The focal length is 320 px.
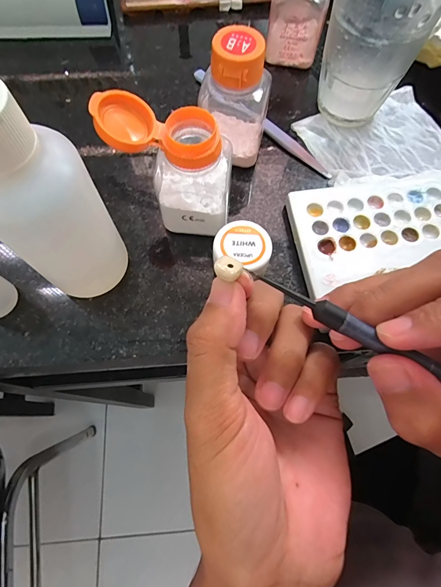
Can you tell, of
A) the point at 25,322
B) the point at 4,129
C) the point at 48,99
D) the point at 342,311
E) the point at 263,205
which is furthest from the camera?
the point at 48,99

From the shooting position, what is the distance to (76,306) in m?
0.195

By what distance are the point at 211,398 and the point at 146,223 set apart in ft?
0.459

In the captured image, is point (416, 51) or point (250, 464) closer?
point (250, 464)

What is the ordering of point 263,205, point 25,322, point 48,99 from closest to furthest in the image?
point 25,322 → point 263,205 → point 48,99

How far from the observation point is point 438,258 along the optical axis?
120 millimetres

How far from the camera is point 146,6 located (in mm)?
288

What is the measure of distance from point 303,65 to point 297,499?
0.305m

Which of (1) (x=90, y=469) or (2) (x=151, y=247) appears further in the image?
(1) (x=90, y=469)

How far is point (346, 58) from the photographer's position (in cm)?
20.1

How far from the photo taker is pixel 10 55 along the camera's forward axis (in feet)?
0.990

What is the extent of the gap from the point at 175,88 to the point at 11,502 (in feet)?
2.031

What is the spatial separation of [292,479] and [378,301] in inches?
3.18

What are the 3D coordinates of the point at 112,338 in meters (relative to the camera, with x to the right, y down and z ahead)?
(-0.063, 0.026, 0.190)

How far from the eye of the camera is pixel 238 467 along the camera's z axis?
4.49 inches

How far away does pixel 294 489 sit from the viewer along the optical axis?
132 mm

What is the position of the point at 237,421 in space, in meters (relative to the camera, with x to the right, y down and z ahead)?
(0.006, 0.047, 0.118)

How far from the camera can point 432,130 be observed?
248 mm

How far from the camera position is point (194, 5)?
0.956ft

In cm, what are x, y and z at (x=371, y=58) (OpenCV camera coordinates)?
(9.1, -14.2, 19.6)

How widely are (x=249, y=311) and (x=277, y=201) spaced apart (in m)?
0.115
